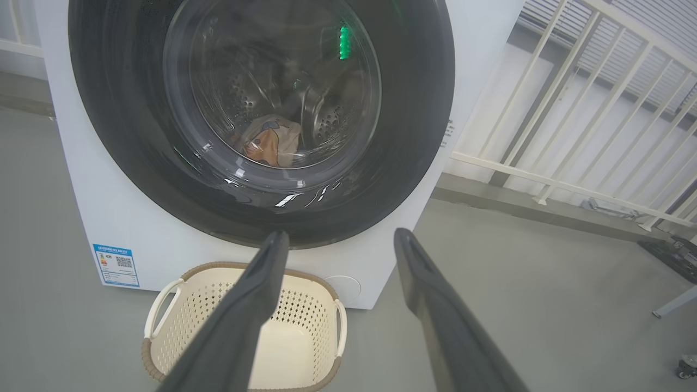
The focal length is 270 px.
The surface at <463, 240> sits 1050 mm from the camera.
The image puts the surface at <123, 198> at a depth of 397 mm.
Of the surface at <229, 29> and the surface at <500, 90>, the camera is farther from the surface at <500, 90>.
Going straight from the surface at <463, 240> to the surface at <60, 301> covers 1162 mm.
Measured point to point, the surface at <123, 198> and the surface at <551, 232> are 1717 mm apart.
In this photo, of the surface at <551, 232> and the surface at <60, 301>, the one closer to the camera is the surface at <60, 301>.
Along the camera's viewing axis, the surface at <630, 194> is 1546 mm out.
